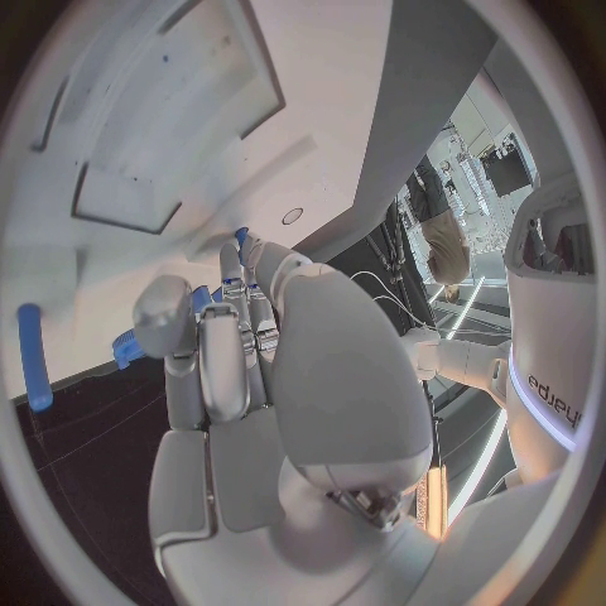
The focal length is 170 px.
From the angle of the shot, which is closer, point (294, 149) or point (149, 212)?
point (149, 212)

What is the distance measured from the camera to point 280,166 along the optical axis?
0.09 metres

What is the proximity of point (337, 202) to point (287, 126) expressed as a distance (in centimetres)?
13.4

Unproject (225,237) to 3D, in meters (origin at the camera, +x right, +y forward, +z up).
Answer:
(-0.055, 0.122, 0.040)

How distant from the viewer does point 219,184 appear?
0.08 m

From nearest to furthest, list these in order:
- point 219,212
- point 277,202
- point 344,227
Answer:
1. point 219,212
2. point 277,202
3. point 344,227

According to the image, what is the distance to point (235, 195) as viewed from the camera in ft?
0.29

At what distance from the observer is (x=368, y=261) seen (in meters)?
0.67

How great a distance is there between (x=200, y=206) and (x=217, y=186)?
0.01 metres

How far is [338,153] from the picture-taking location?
4.14 inches

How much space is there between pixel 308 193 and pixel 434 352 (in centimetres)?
48.1

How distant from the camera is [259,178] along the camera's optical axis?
8.9 centimetres

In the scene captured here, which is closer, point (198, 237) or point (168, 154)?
point (168, 154)

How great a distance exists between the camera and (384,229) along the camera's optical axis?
2.237ft

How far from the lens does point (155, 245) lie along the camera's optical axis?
0.08 meters

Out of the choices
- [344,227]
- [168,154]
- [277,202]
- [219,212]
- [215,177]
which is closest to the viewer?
[168,154]

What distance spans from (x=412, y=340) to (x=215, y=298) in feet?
1.57

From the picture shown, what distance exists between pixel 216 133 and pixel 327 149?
0.08 m

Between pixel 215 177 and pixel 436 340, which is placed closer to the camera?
pixel 215 177

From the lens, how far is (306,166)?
3.98 inches

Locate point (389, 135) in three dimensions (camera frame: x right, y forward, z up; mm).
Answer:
(81, 110, 117)

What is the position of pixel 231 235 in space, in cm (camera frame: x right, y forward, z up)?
(-5.1, 12.4, 4.2)
